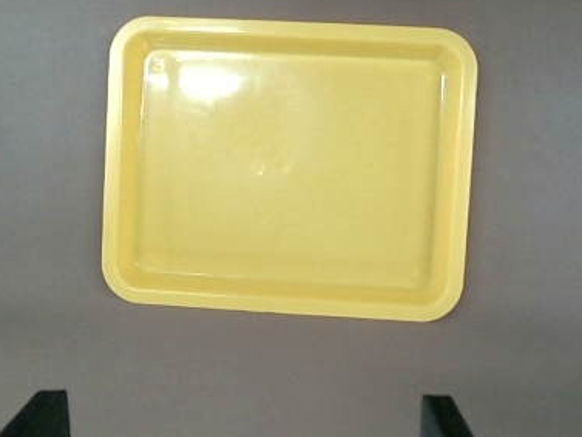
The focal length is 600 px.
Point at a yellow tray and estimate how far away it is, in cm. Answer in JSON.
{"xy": [289, 159], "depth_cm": 56.9}
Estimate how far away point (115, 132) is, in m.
0.554
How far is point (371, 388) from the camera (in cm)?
57.3
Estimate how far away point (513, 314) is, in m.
0.563
